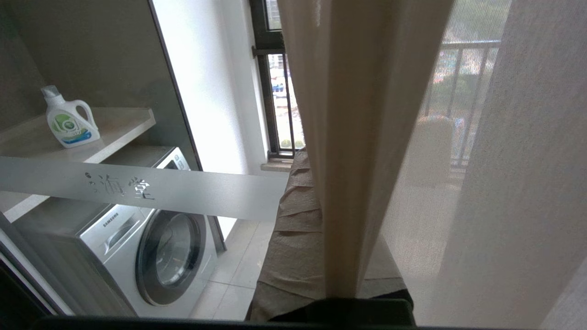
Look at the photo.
From the viewpoint of this photo, the point at (71,276) is 0.93 metres away.
Measured in 3D, the distance from the point at (105,227) to the point at (84,154) is 0.36 metres.
In this photo, of the point at (241,48) and the point at (79,102), the one closer to the camera is the point at (79,102).
